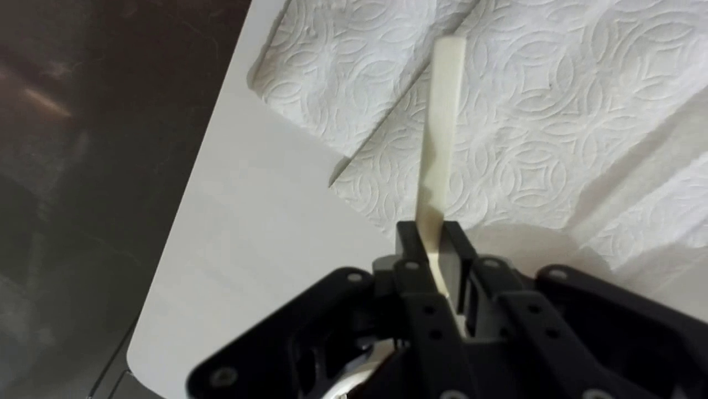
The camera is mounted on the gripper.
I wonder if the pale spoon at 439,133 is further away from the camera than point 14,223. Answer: No.
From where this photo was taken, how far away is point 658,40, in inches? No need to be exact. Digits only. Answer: 10
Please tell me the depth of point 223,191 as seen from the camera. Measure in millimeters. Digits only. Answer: 377
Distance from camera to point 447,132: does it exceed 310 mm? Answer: No.
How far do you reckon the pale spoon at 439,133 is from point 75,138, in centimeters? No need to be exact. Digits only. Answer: 147
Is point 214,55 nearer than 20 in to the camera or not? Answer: No.
